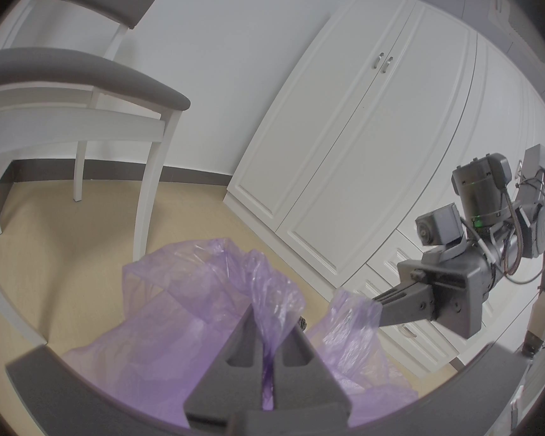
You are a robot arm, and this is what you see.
Prompt: camera to the spot at pixel (372, 143) distance pls
(in centimetres)
Response: 55.6

Prompt: Compute the norm of the vector from the spot at pixel (139, 92) to the spot at pixel (221, 104). (in centimetres)
Response: 79.1

Prompt: Compute the norm of the vector from the spot at pixel (372, 143) to the spot at pixel (295, 224). (in centimetres)
Response: 47.5

